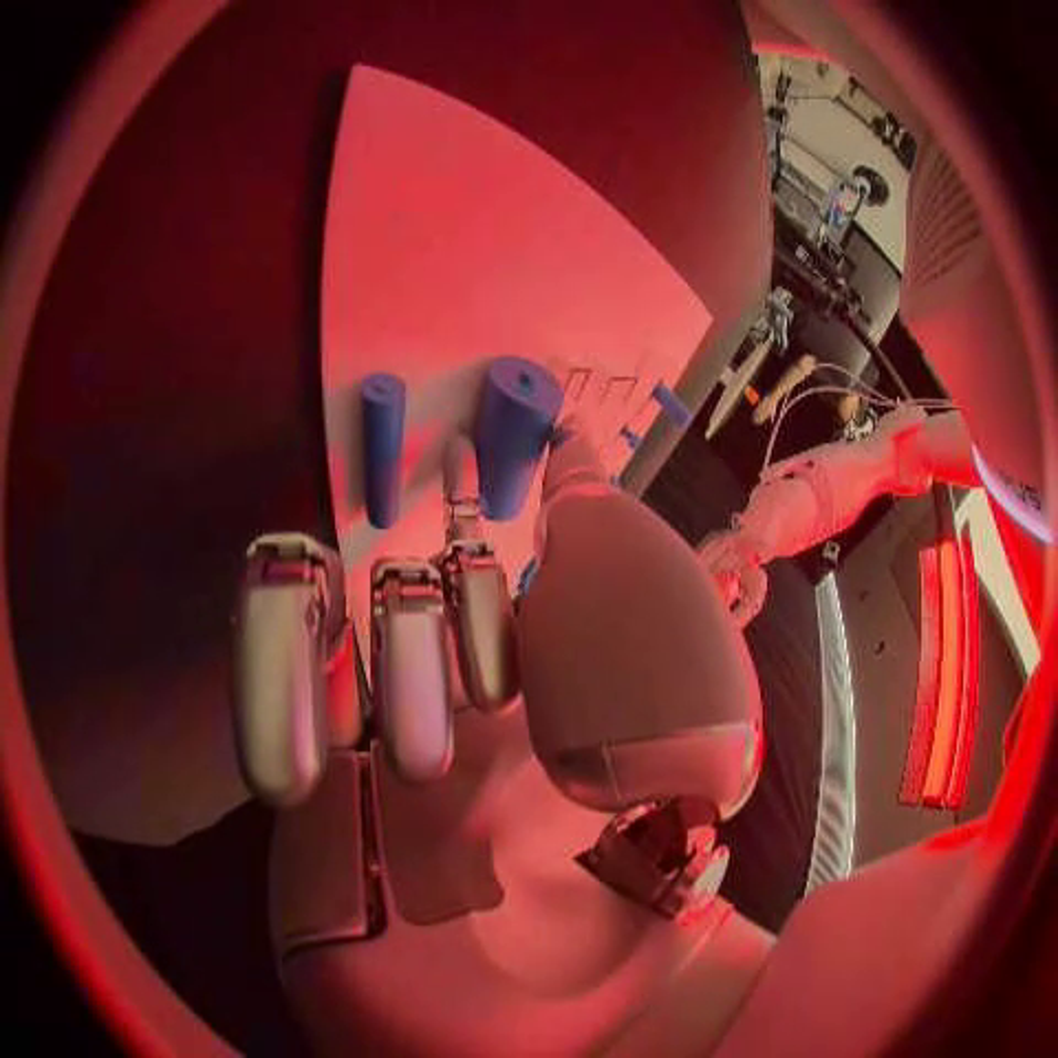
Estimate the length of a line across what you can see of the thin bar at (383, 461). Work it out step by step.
Real span ≈ 4.8 cm
Edge pixels: (383, 373), (383, 527)
Apparent span = 527 − 373 = 154 px
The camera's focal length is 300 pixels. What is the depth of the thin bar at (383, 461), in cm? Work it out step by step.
Distance from the camera = focal length × real span / apparent span = 300 × 4.8 / 154 = 9.4 cm
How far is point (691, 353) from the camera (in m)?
0.30
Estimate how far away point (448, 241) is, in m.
0.07
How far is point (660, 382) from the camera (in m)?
0.27
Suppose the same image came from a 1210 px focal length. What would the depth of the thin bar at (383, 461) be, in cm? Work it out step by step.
Distance from the camera = focal length × real span / apparent span = 1210 × 4.8 / 154 = 37.7 cm
